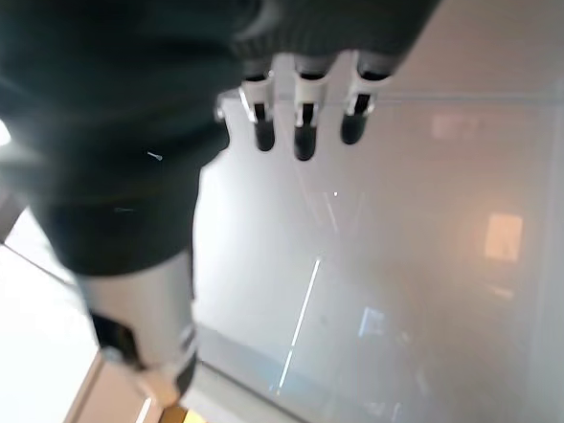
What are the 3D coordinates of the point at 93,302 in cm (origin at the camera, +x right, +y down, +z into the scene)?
(-5.0, 2.4, 7.7)

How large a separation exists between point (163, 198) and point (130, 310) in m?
0.04

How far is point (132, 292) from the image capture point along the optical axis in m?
0.08

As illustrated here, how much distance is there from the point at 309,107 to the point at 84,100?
131mm

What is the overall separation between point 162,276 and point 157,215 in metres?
0.02

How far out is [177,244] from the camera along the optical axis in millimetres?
81

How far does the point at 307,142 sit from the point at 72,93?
0.506ft

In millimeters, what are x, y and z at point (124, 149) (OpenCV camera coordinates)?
(-31, -12, 58)

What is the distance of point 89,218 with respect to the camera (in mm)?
68

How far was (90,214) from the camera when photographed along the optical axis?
6.8cm

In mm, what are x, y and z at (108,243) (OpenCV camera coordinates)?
(-42, 8, 72)

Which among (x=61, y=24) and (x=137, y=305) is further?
(x=137, y=305)

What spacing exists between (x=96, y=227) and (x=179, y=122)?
0.03 meters

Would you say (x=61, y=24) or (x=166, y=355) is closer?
(x=61, y=24)

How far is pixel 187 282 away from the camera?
91mm

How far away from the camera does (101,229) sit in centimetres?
7.0

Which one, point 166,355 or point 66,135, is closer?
point 66,135

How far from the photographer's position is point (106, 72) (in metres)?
0.05

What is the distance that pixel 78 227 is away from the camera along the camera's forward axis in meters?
0.07

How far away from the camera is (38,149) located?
0.06 meters

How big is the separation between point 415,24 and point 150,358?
119mm
